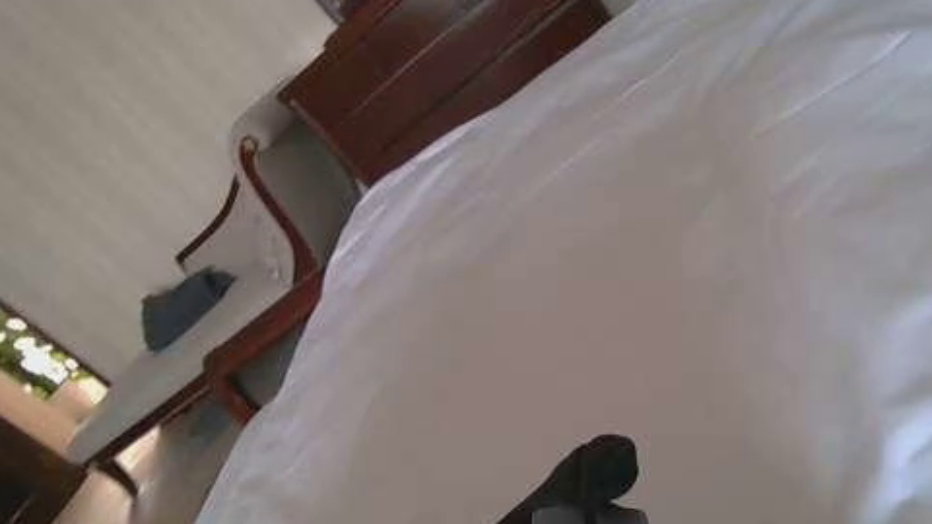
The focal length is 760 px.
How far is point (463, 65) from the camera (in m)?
2.77
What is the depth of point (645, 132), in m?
0.81
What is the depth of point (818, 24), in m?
0.69
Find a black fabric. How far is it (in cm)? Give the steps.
Position in the image: (171, 311)
Opposite edges: (145, 331), (220, 272)
Span in pixels = √((220 - 145)² + (331 - 272)²) = 95 px
Real span ≈ 43.3 cm
Depth = focal length · real span / span in pixels = 760 · 43.3 / 95 = 346.4 cm
